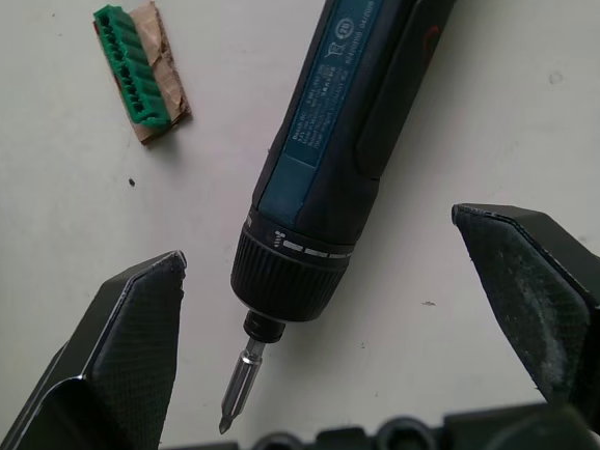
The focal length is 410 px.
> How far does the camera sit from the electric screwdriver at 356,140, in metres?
about 0.116 metres
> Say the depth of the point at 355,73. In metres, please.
about 0.111 metres
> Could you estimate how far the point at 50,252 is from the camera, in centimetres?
about 18.2 centimetres
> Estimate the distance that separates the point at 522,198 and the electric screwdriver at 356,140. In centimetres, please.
about 6.2 centimetres
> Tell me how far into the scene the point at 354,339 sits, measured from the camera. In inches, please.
about 6.1 inches
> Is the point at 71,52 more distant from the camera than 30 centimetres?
no
